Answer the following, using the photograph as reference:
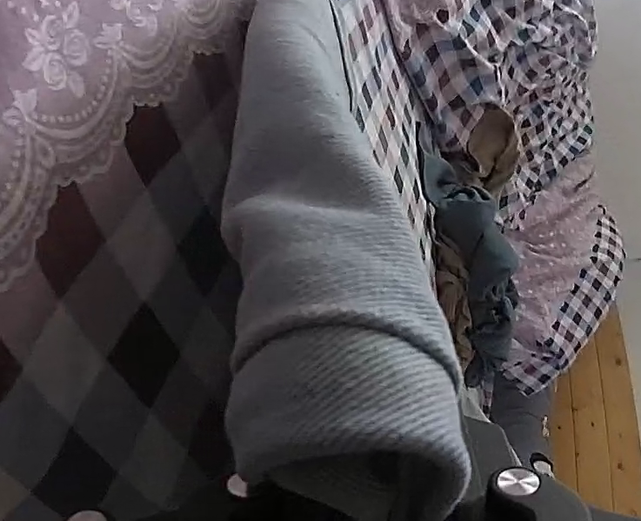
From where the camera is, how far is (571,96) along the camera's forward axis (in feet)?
3.62

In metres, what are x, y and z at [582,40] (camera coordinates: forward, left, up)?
(0.961, -0.542, 0.464)

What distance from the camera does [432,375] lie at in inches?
3.15

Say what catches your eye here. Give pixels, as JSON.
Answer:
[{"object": "light grey-blue garment", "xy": [319, 248]}]

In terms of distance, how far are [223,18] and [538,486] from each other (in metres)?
0.20

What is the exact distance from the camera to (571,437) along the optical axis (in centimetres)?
135.0

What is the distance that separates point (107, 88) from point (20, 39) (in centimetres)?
3.5

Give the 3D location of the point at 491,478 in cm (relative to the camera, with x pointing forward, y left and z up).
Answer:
(8.2, -2.8, -3.7)

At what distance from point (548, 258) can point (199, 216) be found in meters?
1.04

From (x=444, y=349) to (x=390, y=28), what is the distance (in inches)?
24.18

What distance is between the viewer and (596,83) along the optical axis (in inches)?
52.55

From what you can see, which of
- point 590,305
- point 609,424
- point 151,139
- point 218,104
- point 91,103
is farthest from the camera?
point 609,424

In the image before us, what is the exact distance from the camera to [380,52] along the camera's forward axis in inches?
21.95

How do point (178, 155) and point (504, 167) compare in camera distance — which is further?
point (504, 167)

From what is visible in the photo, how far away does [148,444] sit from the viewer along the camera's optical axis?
0.533ft

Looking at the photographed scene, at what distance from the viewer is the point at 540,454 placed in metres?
1.13

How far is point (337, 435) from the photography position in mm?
71

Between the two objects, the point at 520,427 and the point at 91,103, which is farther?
the point at 520,427
